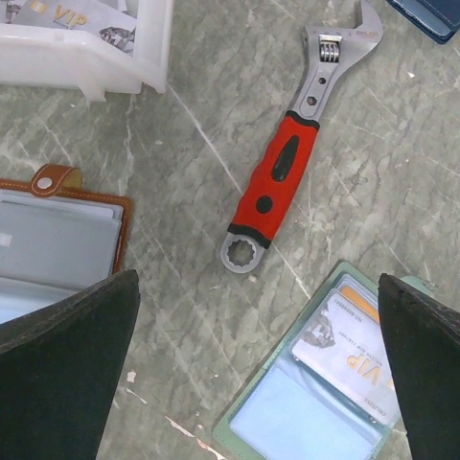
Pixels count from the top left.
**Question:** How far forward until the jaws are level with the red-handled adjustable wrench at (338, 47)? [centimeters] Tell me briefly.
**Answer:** Something like 25.8 centimeters.

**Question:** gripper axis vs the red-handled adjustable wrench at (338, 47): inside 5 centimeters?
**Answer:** No

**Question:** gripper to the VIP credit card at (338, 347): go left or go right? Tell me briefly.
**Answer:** Right, that's it.

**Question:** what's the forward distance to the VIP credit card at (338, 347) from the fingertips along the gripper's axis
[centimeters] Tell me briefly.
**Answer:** About 4.4 centimeters along the axis.

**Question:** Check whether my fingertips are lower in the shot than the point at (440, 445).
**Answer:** No.

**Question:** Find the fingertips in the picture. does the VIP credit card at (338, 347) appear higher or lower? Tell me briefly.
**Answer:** The VIP credit card at (338, 347) is lower in the picture.

